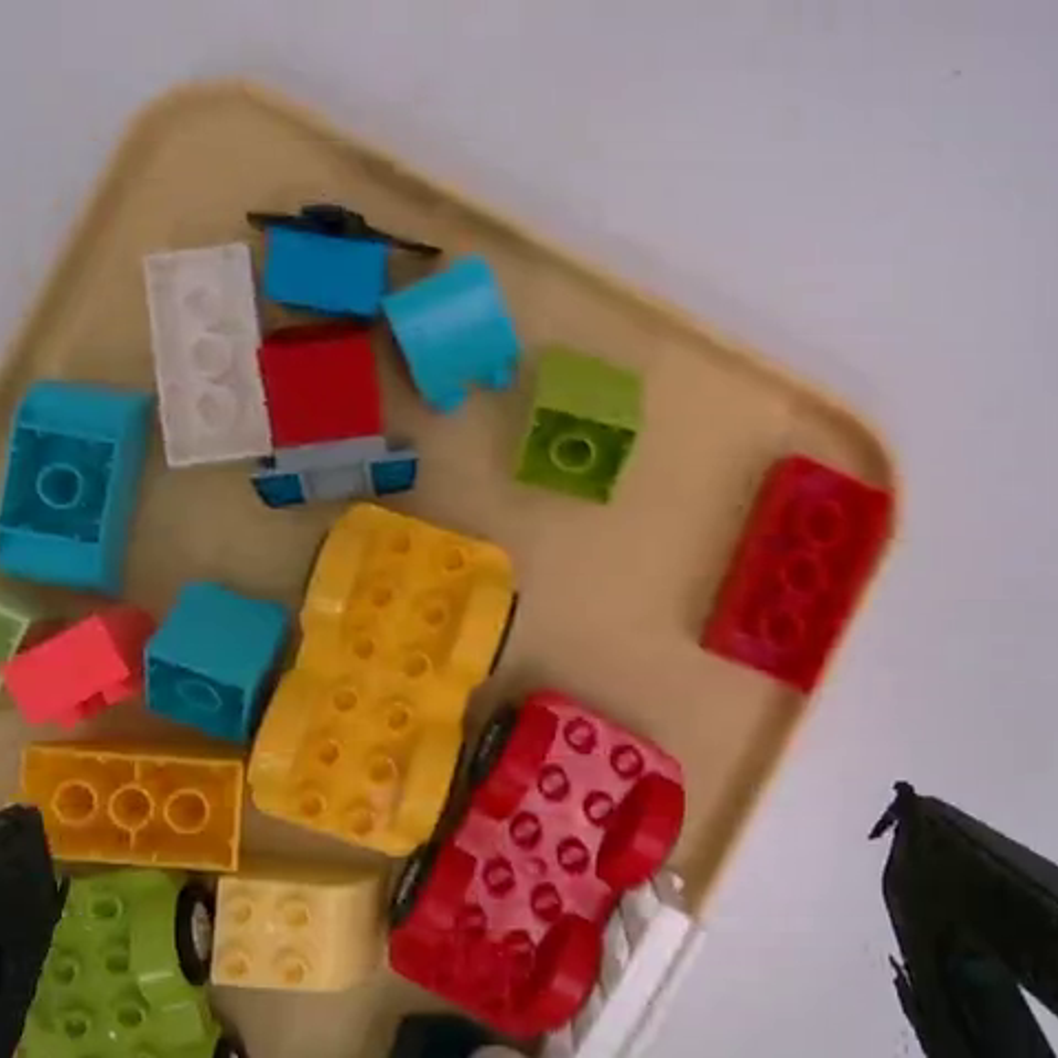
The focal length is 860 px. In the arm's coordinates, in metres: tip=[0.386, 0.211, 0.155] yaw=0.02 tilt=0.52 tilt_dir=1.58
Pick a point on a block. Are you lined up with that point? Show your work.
Block: at (217, 649)
Going straight down, the gripper lands at: (468, 690)
Error right in the picture ~ -0.071 m
Error up in the picture ~ 0.012 m
Picture right, in the arm's axes = (cos(yaw), sin(yaw)) = (cos(0.02), sin(0.02)) = (1.000, 0.020)
Picture up, in the arm's axes = (-sin(yaw), cos(yaw)) = (-0.020, 1.000)
Move = error right * picture right + error up * picture up = -0.071 * (1.000, 0.020) + 0.012 * (-0.020, 1.000) = (-0.071, 0.011) m
New position = tip + move = (0.386, 0.211) + (-0.071, 0.011) = (0.315, 0.222) m
Distance to move = sqrt((-0.071)**2 + 0.011**2) = 0.072 m
Lined up (within 0.02 m)? 0.072 >= 0.02, so no
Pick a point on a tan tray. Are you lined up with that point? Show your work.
Tan tray: at (618, 578)
Going straight down, the gripper lands at: (468, 690)
Error right in the picture ~ 0.049 m
Error up in the picture ~ 0.032 m
Picture right, in the arm's axes = (cos(yaw), sin(yaw)) = (cos(0.02), sin(0.02)) = (1.000, 0.020)
Picture up, in the arm's axes = (-sin(yaw), cos(yaw)) = (-0.020, 1.000)
Move = error right * picture right + error up * picture up = 0.049 * (1.000, 0.020) + 0.032 * (-0.020, 1.000) = (0.048, 0.033) m
New position = tip + move = (0.386, 0.211) + (0.048, 0.033) = (0.434, 0.244) m
Distance to move = sqrt(0.048**2 + 0.033**2) = 0.058 m
Lined up (within 0.02 m)? 0.058 >= 0.02, so no
